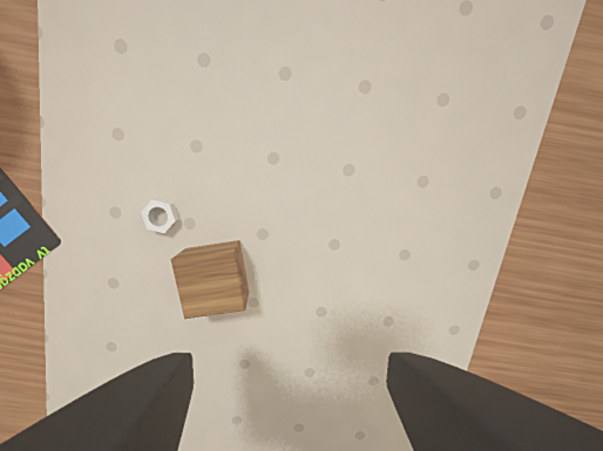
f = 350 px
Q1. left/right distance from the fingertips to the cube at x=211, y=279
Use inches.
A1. For the cube at x=211, y=279: 1.4 in left.

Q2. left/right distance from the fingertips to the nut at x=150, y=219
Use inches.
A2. For the nut at x=150, y=219: 2.8 in left.

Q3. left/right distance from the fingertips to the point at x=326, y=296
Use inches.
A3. For the point at x=326, y=296: 1.0 in right.

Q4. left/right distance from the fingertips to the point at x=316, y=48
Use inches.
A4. For the point at x=316, y=48: 0.6 in right.

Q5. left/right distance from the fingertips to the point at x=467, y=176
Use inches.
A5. For the point at x=467, y=176: 3.9 in right.

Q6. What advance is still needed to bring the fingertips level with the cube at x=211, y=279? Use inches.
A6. The cube at x=211, y=279 is 1.8 in ahead.

